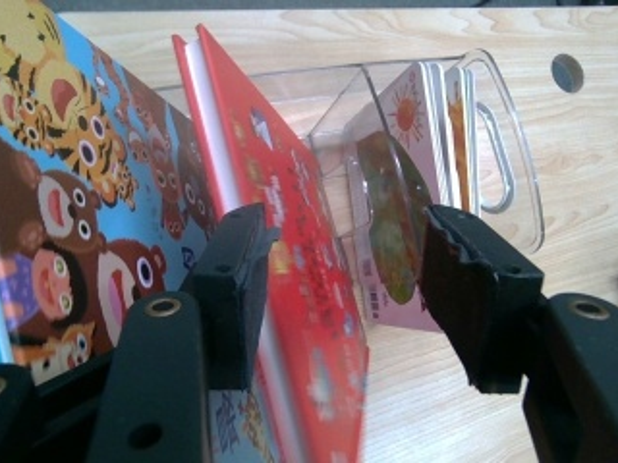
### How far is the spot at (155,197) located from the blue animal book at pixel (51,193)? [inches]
~2.7 inches

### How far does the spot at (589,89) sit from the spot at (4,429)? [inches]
~24.5 inches

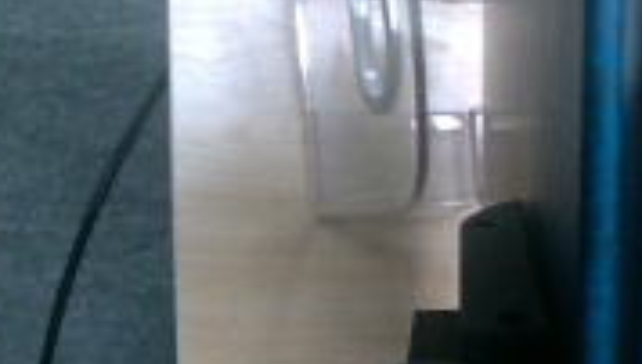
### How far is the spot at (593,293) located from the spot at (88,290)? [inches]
~37.3 inches

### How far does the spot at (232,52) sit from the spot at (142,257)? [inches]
~25.7 inches

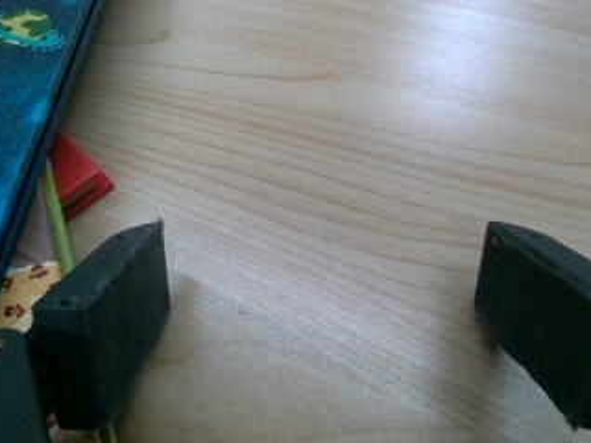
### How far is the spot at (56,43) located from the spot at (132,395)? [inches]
~3.7 inches

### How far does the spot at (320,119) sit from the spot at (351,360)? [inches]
~3.0 inches

